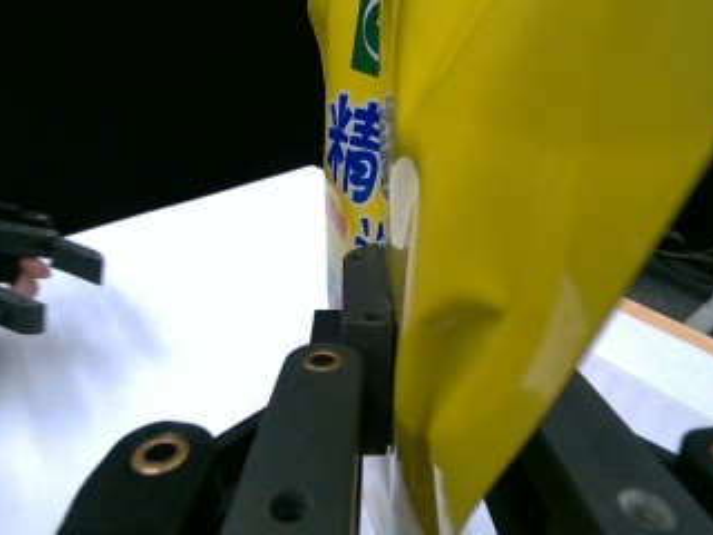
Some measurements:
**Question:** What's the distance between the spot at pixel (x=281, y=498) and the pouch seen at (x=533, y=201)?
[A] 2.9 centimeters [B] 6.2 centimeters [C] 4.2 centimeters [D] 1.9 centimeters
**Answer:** C

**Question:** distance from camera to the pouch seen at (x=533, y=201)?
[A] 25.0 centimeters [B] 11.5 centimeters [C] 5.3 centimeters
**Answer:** C

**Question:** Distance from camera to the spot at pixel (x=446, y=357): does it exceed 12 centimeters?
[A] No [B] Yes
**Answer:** A

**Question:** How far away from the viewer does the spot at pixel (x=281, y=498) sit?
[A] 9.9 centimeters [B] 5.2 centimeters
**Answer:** B

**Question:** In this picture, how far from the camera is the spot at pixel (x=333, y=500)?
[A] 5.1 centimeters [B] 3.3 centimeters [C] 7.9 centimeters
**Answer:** A

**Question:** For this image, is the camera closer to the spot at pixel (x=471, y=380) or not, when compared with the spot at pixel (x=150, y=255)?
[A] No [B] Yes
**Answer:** B

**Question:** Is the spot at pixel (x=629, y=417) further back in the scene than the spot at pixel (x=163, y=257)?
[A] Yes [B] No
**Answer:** B

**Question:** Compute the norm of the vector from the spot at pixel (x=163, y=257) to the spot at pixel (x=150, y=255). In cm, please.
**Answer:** 1.6 centimeters

